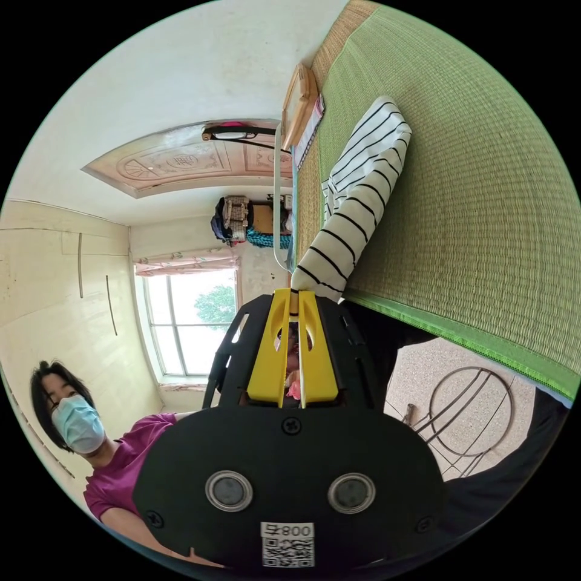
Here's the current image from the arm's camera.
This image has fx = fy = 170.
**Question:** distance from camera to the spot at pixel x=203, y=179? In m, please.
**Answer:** 1.728m.

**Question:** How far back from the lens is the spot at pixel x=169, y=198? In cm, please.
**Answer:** 186.0cm.

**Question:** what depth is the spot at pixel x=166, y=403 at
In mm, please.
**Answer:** 3012mm.

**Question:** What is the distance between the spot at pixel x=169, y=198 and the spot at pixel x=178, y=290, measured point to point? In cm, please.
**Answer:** 198.2cm.

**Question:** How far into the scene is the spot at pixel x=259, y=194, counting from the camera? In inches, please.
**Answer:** 86.8in.

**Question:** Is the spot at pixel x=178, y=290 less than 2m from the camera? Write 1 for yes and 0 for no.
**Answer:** 0

